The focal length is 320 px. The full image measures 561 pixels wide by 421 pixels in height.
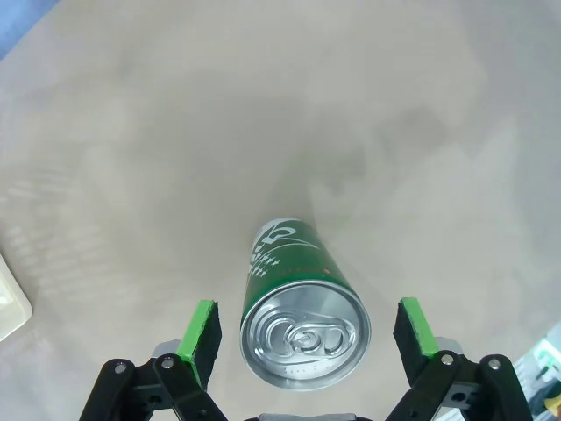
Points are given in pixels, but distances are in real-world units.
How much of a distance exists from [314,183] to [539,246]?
26.1 cm

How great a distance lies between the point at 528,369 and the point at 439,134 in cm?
55.5

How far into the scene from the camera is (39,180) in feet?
0.738

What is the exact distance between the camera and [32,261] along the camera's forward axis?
0.238 m

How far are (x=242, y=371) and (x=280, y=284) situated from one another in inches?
7.62

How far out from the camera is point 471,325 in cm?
26.9

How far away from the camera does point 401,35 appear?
0.717 feet

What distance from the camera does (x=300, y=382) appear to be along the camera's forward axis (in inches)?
4.68

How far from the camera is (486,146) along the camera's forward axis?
0.780 ft

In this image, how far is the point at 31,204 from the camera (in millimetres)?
228

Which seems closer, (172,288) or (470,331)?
(172,288)

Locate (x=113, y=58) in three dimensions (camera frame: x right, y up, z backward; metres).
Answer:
(-0.135, 0.128, -0.212)

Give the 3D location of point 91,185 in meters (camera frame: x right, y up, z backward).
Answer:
(-0.154, 0.025, -0.229)

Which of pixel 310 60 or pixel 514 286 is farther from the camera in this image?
pixel 514 286

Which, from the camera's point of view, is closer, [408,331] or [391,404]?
[408,331]

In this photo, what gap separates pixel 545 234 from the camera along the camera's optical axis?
0.258m

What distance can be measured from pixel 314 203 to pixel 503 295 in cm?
22.8

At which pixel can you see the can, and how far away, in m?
[302, 305], 0.112 m
